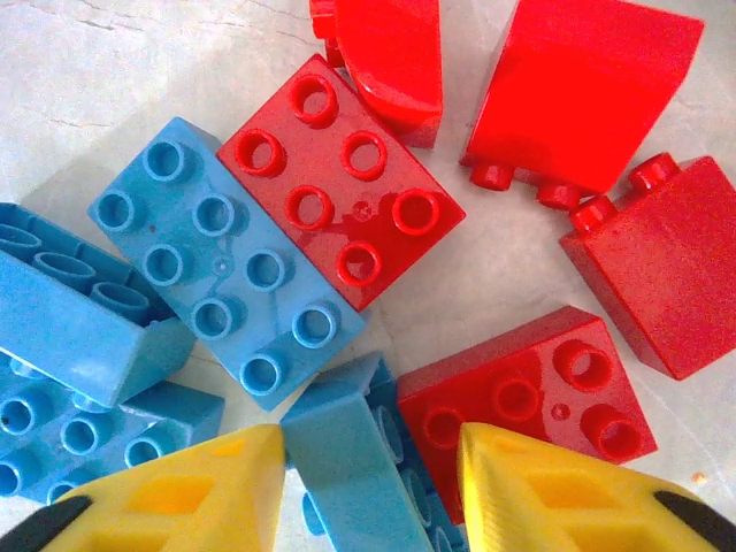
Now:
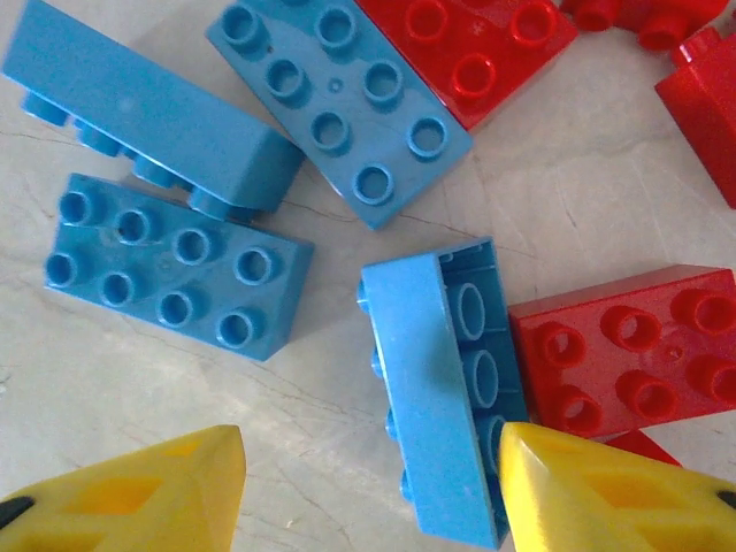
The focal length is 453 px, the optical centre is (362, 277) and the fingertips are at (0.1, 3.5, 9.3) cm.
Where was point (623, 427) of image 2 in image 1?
out of view
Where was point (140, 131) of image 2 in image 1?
[10, 335]
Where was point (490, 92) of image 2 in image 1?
[377, 279]
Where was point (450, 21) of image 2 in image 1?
[331, 209]
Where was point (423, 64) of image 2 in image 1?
[309, 249]
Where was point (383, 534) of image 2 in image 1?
out of view
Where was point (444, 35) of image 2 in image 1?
[326, 222]
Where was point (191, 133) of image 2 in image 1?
[64, 338]
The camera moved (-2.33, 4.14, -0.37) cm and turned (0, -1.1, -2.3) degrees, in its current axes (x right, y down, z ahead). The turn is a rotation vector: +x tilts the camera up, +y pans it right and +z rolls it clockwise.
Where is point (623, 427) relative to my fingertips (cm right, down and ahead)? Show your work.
Match in image 1: out of view, so can't triangulate
Depth by eye ≈ 10.5 cm
Right of the camera = (x - centre x) * depth / focal length = (623 - 362) * 10.5 / 453 = 6.0 cm
Down from the camera = (y - centre y) * depth / focal length = (427 - 277) * 10.5 / 453 = 3.5 cm
Offset = (right, down, depth) - fingertips = (6.0, 3.5, 10.5) - (0.1, 3.5, 9.3) = (5.9, 0.0, 1.2) cm
Would the fingertips close on that exact spot? no
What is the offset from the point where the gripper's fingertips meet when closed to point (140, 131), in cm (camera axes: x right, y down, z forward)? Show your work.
Match in image 1: (10, 335)
Lens distortion: small
Without the rotation = (10, 335) rotated by (0, 1.1, 2.3) degrees = (22, 320)
Shift in y = 320 - 131 = 189 px
Pixels from centre = 320 - 277 = 43 px
Depth = (focal length * move down - pixels from centre * move ahead) / shift = (453 * 4.14 - 43 * (-0.37)) / 189 = (1875.42 - (-15.91)) / 189 = 1891.33 / 189 = 10.0 cm
Right of the camera = (x - centre x) * depth / focal length = (140 - 362) * 10.0 / 453 = -4.9 cm
Down from the camera = (y - centre y) * depth / focal length = (131 - 277) * 10.0 / 453 = -3.2 cm
Offset = (right, down, depth) - fingertips = (-4.9, -3.2, 10.0) - (0.1, 3.5, 9.3) = (-5.0, -6.7, 0.7) cm
Would the fingertips close on that exact spot? no
